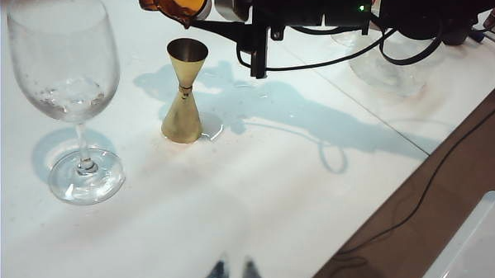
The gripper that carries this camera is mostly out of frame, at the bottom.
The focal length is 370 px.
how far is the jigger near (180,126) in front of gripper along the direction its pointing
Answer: Estimated 335 mm.
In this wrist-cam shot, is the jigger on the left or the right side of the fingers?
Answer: left
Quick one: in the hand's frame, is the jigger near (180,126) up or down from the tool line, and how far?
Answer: It's 144 mm down.
